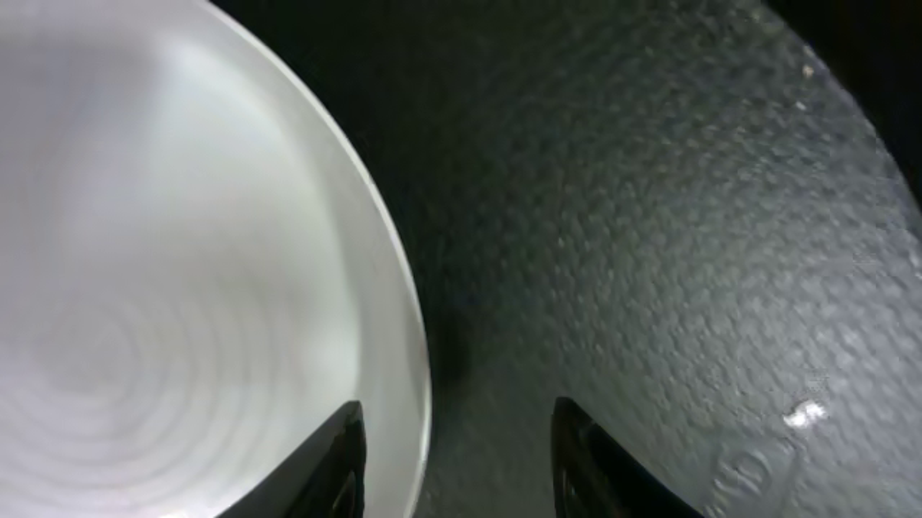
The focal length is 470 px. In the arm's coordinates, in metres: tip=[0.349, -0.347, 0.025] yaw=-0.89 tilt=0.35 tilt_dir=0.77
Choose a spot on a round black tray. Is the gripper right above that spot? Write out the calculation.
Round black tray: pixel (650, 216)
Spot straight below the gripper: (461, 375)
Error right in the image: about 0.047 m
Error up in the image: about 0.042 m
Image right, in the arm's axes = (cos(yaw), sin(yaw)) = (cos(-0.89), sin(-0.89)) = (0.629, -0.777)
Image up, in the arm's axes = (-sin(yaw), cos(yaw)) = (0.777, 0.629)
Move = error right * image right + error up * image up = 0.047 * (0.629, -0.777) + 0.042 * (0.777, 0.629) = (0.062, -0.010) m
Target = tip + move = (0.349, -0.347) + (0.062, -0.010) = (0.411, -0.357) m
Distance to move = sqrt(0.062^2 + (-0.010)^2) = 0.063 m
Lined up (within 0.02 m)? 0.063 >= 0.02, so no
